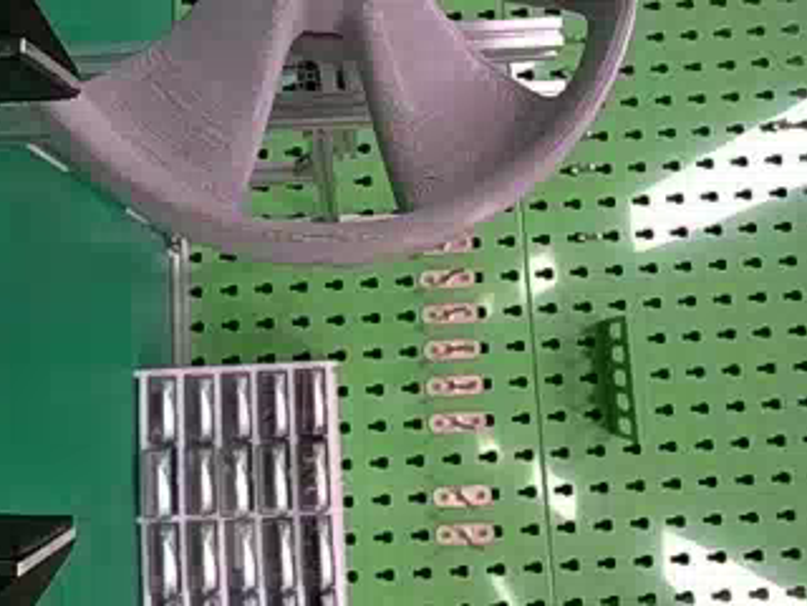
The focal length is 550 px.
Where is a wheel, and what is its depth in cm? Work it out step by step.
Position in the image: (160, 132)
Edges: (54, 132), (583, 132)
Apparent size = 583 - 54 = 529 px
Actual size: about 22.0 cm
Depth = focal length * actual size / apparent size = 550 * 22.0 / 529 = 22.9 cm
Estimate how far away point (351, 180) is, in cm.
79.1
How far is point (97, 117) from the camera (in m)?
0.225
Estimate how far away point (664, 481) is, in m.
0.739
